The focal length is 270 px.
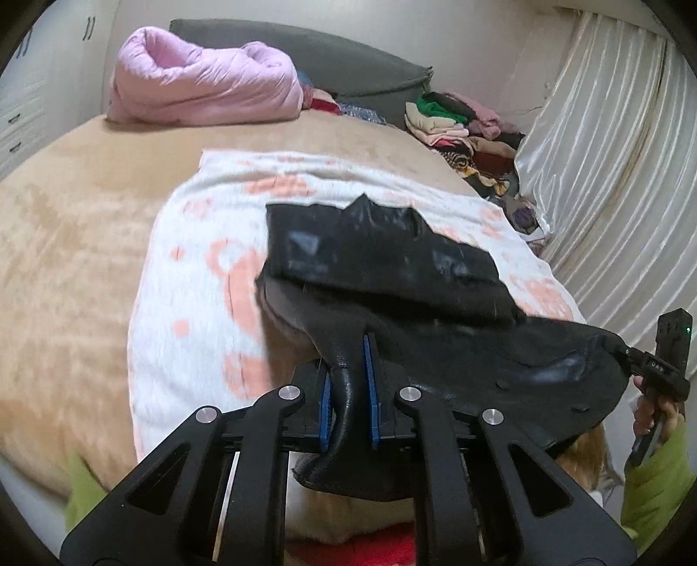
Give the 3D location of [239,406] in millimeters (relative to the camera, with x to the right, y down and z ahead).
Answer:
(-98, 115, 206)

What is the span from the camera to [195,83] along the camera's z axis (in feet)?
1.978

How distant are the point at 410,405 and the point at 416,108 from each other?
2212 mm

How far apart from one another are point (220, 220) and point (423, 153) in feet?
4.290

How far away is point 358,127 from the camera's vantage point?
1343 millimetres

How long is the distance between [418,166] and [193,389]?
114.7 centimetres

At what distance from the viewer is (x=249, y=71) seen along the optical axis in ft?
2.306

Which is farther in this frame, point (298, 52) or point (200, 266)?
point (298, 52)

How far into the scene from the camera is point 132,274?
0.867ft

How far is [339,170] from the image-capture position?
633 mm

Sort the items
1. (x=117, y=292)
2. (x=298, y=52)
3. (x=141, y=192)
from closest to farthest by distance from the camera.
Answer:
(x=117, y=292), (x=141, y=192), (x=298, y=52)

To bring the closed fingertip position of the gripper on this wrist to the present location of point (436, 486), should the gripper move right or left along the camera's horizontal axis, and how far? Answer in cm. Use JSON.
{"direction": "right", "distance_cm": 2.0}

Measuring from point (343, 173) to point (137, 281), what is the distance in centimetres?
52.6

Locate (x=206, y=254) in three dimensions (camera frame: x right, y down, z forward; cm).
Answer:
(-19.5, -3.3, 33.1)

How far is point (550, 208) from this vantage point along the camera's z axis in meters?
1.560

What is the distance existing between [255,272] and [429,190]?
0.722 meters

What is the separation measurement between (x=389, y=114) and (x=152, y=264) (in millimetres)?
2100

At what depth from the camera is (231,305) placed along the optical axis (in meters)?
0.285

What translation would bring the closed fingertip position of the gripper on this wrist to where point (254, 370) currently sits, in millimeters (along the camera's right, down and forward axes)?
(-91, 56, 108)

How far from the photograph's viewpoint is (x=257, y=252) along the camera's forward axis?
36.4 cm

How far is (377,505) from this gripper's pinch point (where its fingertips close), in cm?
17.7

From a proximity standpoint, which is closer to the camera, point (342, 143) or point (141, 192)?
point (141, 192)

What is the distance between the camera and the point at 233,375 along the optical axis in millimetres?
226

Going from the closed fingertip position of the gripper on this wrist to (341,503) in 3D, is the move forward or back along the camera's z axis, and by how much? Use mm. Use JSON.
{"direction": "forward", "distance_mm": 40}

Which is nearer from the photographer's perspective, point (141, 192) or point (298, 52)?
point (141, 192)

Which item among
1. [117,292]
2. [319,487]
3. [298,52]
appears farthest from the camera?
[298,52]

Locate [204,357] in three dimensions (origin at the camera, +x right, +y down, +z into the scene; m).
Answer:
(-0.140, 0.078, 0.227)
